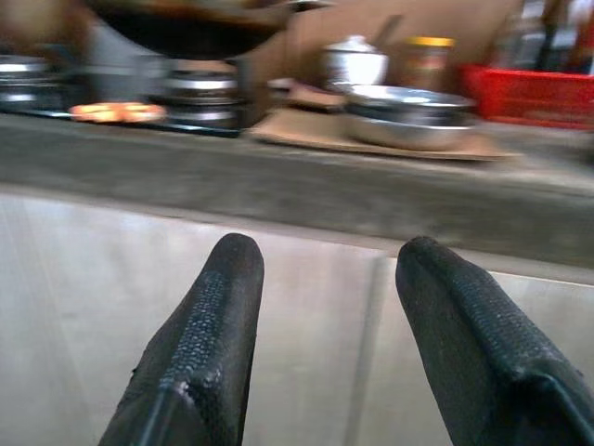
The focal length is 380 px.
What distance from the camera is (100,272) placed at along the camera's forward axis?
0.50 metres

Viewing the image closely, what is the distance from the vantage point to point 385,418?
517 mm

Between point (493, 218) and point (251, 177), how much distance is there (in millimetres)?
243

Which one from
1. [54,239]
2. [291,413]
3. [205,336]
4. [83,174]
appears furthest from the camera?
[291,413]

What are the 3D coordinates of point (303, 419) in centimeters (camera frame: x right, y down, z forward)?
(0.9, 29.6, 55.4)

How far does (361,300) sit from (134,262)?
0.949 feet

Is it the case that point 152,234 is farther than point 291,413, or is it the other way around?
point 291,413

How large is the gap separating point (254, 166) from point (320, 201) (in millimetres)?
76

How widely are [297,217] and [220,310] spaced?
13.41 inches

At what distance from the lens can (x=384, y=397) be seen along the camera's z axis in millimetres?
498

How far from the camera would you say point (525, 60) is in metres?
0.63

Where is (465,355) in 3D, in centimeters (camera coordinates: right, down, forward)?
(2.9, 2.4, 6.5)

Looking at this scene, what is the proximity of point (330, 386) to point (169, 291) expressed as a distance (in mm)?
252

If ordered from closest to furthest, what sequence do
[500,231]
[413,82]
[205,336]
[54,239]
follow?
[205,336]
[500,231]
[54,239]
[413,82]

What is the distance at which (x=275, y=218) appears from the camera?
41.1 cm

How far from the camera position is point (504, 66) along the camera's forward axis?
64.6cm

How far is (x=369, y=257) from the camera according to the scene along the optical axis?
41.0 centimetres

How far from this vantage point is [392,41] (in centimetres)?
83.5

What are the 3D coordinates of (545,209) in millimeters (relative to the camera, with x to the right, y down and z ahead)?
(231, -8, 351)

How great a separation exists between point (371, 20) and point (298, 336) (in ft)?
2.28

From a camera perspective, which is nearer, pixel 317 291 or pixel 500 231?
pixel 500 231

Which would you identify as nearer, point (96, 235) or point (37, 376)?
point (96, 235)

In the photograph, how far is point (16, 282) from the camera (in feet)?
1.80
